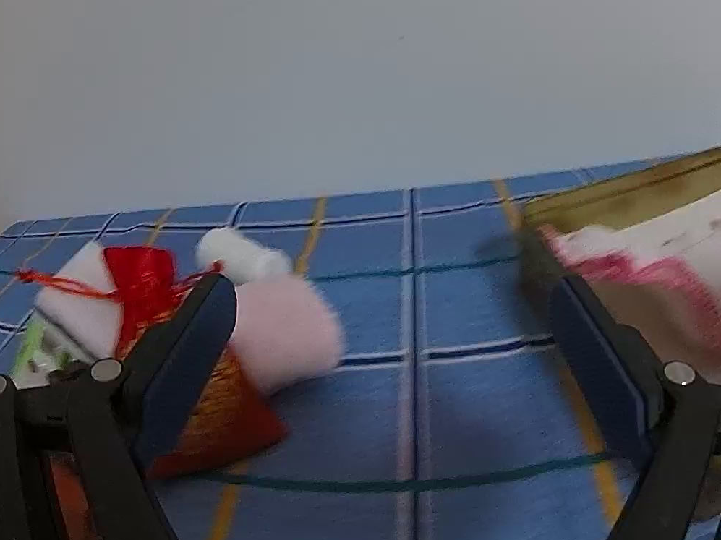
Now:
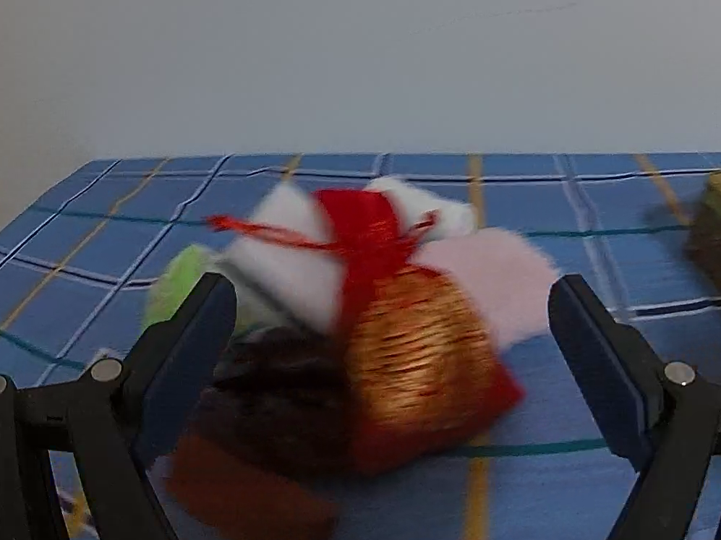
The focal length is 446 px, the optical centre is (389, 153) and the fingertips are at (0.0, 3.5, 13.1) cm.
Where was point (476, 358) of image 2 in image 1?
[218, 397]
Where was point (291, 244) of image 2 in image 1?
[81, 294]
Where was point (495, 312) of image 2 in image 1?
[264, 355]
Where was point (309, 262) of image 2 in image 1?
[95, 309]
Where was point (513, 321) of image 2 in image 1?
[281, 364]
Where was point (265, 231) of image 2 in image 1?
[62, 283]
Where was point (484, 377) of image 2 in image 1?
[225, 414]
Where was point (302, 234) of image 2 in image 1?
[89, 285]
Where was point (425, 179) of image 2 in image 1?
[269, 226]
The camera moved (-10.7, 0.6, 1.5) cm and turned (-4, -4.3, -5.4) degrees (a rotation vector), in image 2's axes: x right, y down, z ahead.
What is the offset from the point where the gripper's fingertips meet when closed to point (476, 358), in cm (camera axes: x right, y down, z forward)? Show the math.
Match in image 1: (218, 397)
Lens distortion: too large to triangulate
Depth by eye ≈ 16.3 cm
Right of the camera ≈ 3.5 cm
Down from the camera ≈ 8.2 cm
Offset = (right, down, depth) − fingertips = (3.5, 8.2, 16.3) − (0.0, 3.5, 13.1) = (3.5, 4.7, 3.2) cm
Between the fingers? no
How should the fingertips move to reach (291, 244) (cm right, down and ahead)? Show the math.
Match in image 1: (81, 294)
Lens distortion: too large to triangulate
Depth by eye ≈ 18.3 cm
Right of the camera ≈ -4.2 cm
Down from the camera ≈ 3.9 cm
Offset = (right, down, depth) − fingertips = (-4.2, 3.9, 18.3) − (0.0, 3.5, 13.1) = (-4.2, 0.4, 5.2) cm
Between the fingers? no
